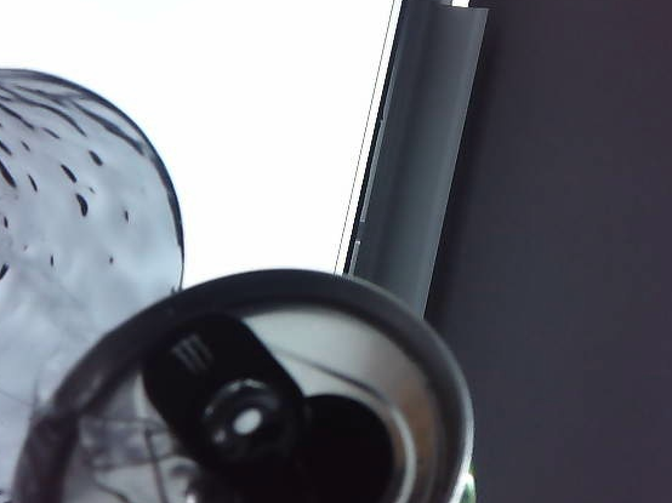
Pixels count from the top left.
Operator: Tell me the distance from the viewpoint to pixel (97, 371). [cm]
Robot: 6.7 centimetres
Operator: camera to pixel (590, 356) distance pls
[cm]
Robot: 47.8 centimetres
Operator: How far from the camera would you say pixel (658, 177) is? [cm]
Robot: 46.9 centimetres
Operator: Find the depth of pixel (206, 356). [cm]
Robot: 6.9 centimetres
